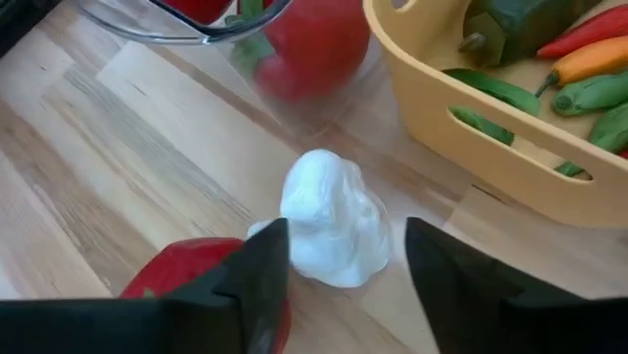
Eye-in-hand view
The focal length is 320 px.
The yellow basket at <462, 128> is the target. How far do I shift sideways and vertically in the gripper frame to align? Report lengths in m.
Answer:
Move the gripper 0.042m right and 0.033m up.
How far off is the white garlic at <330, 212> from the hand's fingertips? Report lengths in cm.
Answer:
Around 1.2cm to the white garlic at <330, 212>.
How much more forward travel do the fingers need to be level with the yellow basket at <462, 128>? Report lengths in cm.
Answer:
The yellow basket at <462, 128>: 1.9cm.
